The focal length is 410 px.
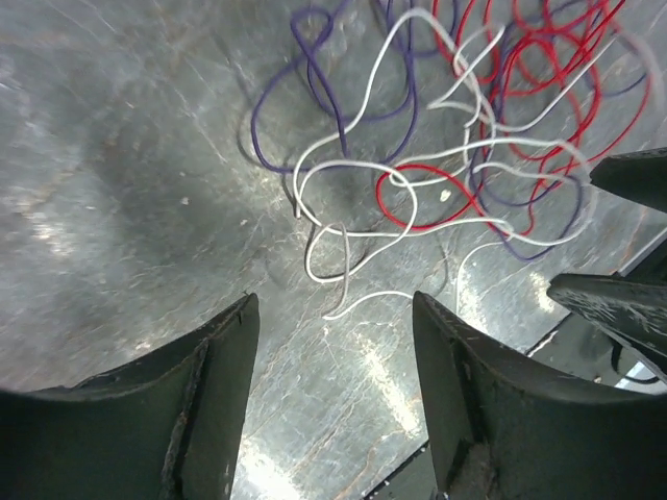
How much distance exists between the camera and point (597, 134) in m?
0.273

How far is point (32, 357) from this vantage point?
155mm

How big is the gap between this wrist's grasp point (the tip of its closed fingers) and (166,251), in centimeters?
7.4

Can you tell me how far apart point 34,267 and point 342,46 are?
15.1cm

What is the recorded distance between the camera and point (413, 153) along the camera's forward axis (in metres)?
0.210

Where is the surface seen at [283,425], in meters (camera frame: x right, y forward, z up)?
(-0.030, 0.218, -0.093)

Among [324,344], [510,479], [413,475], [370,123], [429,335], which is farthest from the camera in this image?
[413,475]

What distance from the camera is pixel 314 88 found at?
0.177 meters

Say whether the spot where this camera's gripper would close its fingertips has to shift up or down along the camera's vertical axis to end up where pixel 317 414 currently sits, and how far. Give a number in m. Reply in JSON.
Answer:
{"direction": "down", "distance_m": 0.071}

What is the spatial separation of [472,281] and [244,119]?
167mm

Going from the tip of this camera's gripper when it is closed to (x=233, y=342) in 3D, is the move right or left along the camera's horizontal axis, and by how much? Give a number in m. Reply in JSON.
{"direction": "left", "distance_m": 0.027}

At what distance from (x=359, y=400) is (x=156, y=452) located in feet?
0.606

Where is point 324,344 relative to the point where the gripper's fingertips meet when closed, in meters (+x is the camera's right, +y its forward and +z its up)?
(-0.006, 0.067, -0.030)

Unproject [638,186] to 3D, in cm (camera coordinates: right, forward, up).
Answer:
(11.6, 15.7, 2.5)

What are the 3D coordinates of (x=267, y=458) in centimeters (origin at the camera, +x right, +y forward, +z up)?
(-3.9, 21.8, -11.2)

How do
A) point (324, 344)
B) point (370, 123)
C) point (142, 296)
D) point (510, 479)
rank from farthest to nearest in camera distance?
point (324, 344) > point (370, 123) > point (142, 296) > point (510, 479)

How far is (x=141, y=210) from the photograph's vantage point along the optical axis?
0.159 m

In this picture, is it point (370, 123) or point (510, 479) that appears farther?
point (370, 123)

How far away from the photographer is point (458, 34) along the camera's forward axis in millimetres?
203

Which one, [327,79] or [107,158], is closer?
[107,158]

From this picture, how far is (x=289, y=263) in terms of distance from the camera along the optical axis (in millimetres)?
194

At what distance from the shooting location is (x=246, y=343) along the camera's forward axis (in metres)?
0.126

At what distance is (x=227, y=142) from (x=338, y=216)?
62mm

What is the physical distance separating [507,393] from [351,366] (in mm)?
169

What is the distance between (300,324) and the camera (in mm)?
205

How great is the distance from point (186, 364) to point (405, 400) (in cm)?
19.8
